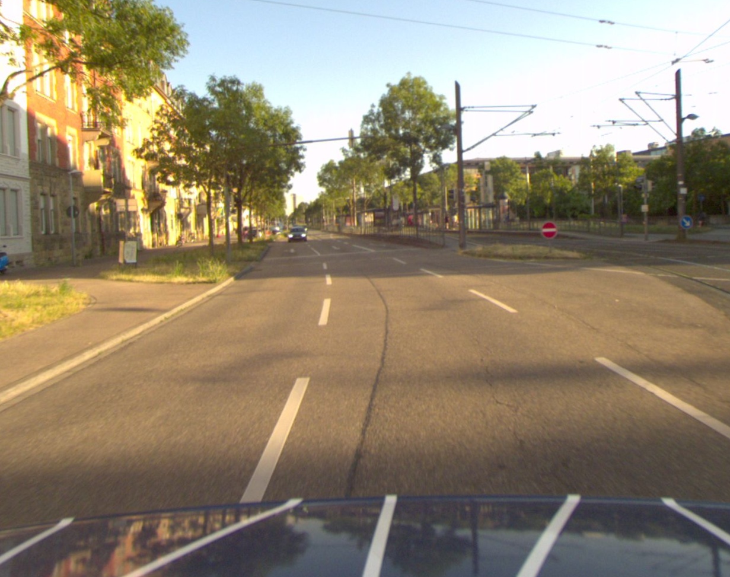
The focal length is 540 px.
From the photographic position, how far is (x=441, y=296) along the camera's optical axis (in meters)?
11.2

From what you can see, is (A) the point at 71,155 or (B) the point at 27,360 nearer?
(B) the point at 27,360

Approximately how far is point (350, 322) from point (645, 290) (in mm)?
5777

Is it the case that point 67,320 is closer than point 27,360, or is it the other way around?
point 27,360

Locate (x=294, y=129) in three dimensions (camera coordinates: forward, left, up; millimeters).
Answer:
(35059, 4629, 10563)

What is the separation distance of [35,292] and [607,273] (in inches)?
592

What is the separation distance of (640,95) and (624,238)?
725 centimetres

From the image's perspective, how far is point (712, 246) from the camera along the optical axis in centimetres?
1969

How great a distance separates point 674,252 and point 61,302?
18397 millimetres

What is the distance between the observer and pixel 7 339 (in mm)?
8864

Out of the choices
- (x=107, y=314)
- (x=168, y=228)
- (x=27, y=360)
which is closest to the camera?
(x=27, y=360)

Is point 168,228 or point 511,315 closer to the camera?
point 511,315

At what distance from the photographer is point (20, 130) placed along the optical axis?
24507 mm

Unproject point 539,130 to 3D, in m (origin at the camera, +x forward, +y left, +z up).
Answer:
(26.31, -8.91, 8.03)

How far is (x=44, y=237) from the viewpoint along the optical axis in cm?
2686

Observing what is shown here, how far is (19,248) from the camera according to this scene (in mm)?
24540

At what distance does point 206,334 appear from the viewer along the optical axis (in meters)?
9.31

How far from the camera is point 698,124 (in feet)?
134

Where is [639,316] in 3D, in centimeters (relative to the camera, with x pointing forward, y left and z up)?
(800, -414, -40)

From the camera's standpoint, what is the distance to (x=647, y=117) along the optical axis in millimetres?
23979

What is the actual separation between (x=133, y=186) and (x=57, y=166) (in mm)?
14310

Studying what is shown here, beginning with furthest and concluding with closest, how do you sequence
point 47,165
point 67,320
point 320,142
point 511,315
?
point 47,165 > point 320,142 > point 67,320 > point 511,315

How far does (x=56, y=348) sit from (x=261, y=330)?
2.96 metres
